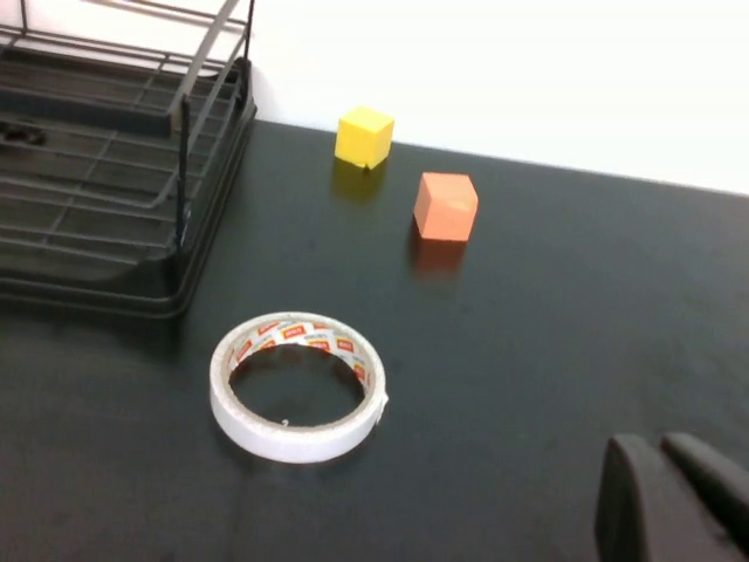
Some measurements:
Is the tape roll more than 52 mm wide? yes
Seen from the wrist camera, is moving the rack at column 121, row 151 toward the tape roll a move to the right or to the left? right
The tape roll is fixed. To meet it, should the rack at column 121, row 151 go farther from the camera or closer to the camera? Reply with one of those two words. closer
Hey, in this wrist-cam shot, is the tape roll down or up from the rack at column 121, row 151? down
